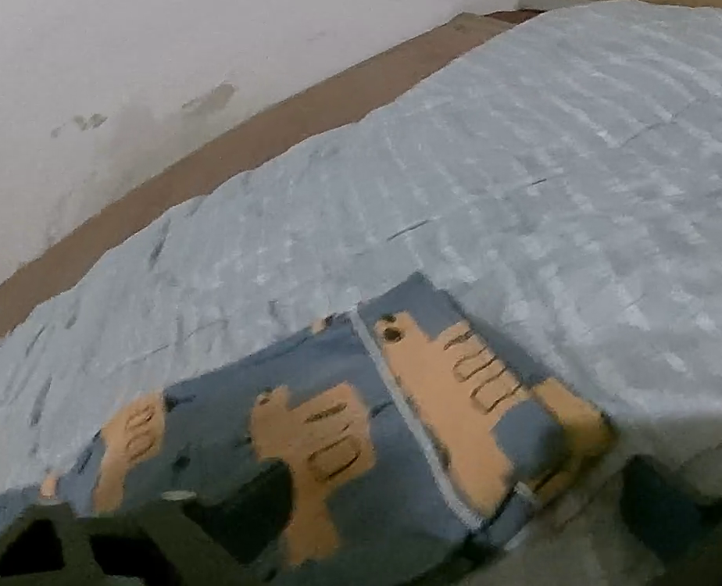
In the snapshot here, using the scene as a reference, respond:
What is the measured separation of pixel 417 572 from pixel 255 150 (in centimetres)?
92.5

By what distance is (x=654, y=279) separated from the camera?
18.5 cm

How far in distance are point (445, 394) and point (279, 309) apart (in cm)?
15.2

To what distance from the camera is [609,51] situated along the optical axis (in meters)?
0.379

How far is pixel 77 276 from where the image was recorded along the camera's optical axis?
0.961 m

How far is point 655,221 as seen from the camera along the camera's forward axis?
0.212m

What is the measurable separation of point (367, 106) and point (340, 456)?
2.481 feet

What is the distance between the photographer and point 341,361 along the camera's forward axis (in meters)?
0.225

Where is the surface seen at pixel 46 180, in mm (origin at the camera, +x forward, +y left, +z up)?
(1410, 866, 307)

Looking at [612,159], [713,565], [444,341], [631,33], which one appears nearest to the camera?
[713,565]

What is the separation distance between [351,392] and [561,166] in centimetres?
17.1

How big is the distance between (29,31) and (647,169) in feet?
4.996

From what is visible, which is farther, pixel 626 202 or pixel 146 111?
pixel 146 111

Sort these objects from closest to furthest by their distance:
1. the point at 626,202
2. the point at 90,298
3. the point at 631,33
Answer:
the point at 626,202, the point at 631,33, the point at 90,298

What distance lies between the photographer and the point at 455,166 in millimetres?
350

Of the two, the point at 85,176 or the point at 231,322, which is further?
the point at 85,176

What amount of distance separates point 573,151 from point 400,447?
20.2 centimetres

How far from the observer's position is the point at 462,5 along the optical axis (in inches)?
48.93

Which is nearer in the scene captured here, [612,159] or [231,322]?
[612,159]

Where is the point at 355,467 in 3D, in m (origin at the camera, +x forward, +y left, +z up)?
(0.176, 0.002, -0.054)

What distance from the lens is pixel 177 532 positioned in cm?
8.1

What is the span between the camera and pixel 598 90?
0.341m

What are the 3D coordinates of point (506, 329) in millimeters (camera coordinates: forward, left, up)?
(201, -51, -13)
